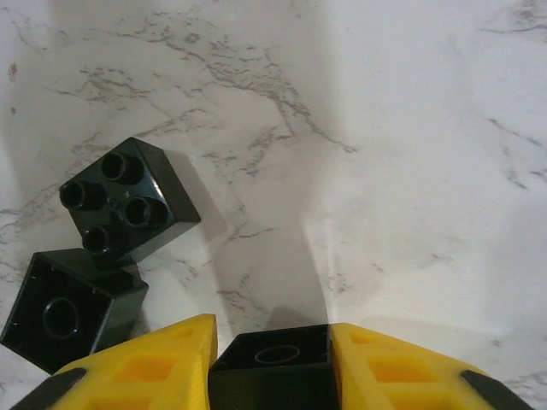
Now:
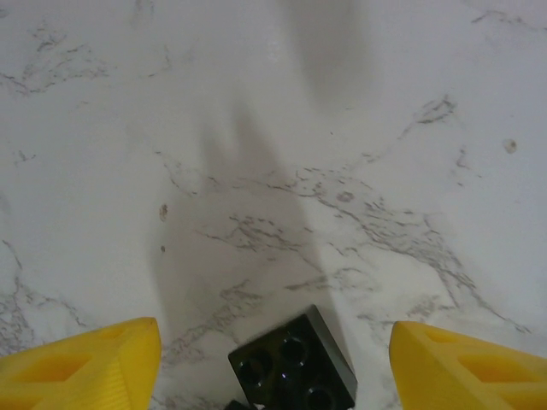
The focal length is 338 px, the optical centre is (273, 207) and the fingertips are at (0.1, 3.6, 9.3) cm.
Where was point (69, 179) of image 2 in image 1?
out of view
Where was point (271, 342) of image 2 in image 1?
[96, 164]
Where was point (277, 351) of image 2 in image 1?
[100, 169]
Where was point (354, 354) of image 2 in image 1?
[199, 193]
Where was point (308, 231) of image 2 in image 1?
[156, 76]
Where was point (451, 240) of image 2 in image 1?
[290, 71]
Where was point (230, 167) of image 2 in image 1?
[80, 19]
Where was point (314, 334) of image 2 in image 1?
[138, 150]
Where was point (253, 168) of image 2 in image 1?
[103, 18]
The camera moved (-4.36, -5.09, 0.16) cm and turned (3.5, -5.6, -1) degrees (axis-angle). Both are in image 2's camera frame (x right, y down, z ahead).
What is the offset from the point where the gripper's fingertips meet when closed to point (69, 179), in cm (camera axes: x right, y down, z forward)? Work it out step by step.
In image 1: out of view, so can't triangulate
Estimated depth: about 16.5 cm
Right of the camera = (x - centre x) * depth / focal length = (69 - 273) * 16.5 / 338 = -10.0 cm
Down from the camera = (y - centre y) * depth / focal length = (179 - 207) * 16.5 / 338 = -1.4 cm
Offset = (right, down, depth) - fingertips = (-10.0, -1.4, 16.5) - (0.1, 3.6, 9.3) = (-10.1, -5.0, 7.2) cm
Between the fingers? no
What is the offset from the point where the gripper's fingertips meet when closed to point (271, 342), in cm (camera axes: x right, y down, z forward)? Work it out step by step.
In image 1: (96, 164)
Lens distortion: small
Corrected for the turn = (96, 164) rotated by (-3.5, 5.6, 1) degrees = (138, 184)
Shift in y = 184 - 342 = -158 px
Pixels from centre = 184 - 207 = -23 px
Depth = (focal length * move down - pixels from centre * move ahead) / shift = (338 * (-5.09) - (-23) * 0.16) / (-158) = (-1720.42 - (-3.68)) / (-158) = -1716.74 / (-158) = 10.9 cm
Right of the camera = (x - centre x) * depth / focal length = (271 - 273) * 10.9 / 338 = -0.1 cm
Down from the camera = (y - centre y) * depth / focal length = (342 - 207) * 10.9 / 338 = 4.4 cm
Offset = (right, down, depth) - fingertips = (-0.1, 4.4, 10.9) - (0.1, 3.6, 9.3) = (-0.2, 0.8, 1.6) cm
Between the fingers? maybe
